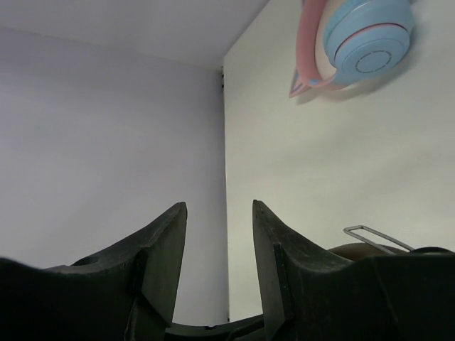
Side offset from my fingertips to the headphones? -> Looks like 13.3 cm right.
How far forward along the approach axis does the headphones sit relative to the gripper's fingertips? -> The headphones: 18.2 cm.
